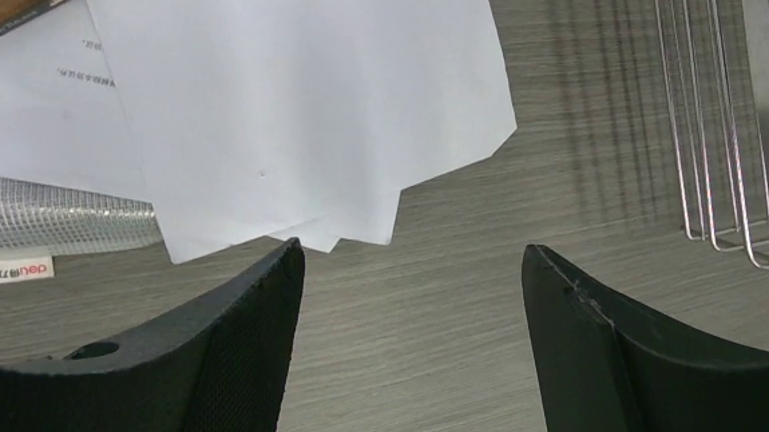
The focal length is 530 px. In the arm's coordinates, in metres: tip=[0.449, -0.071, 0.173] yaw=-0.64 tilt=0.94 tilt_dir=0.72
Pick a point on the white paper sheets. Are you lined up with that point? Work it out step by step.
White paper sheets: pixel (268, 39)
Spot straight below the gripper: (351, 231)
Gap right in the picture ≈ -0.043 m
Gap up in the picture ≈ 0.100 m
Picture right, in the arm's axes = (cos(yaw), sin(yaw)) = (cos(-0.64), sin(-0.64)) = (0.802, -0.597)
Picture up, in the arm's axes = (-sin(yaw), cos(yaw)) = (0.597, 0.802)
Move = gap right × picture right + gap up × picture up = -0.043 × (0.802, -0.597) + 0.100 × (0.597, 0.802) = (0.025, 0.106) m
Goal = tip + move = (0.449, -0.071) + (0.025, 0.106) = (0.474, 0.035) m
Length of the move = √(0.025² + 0.106²) = 0.109 m
Lined up (within 0.02 m)? 0.109 ≥ 0.02, so no
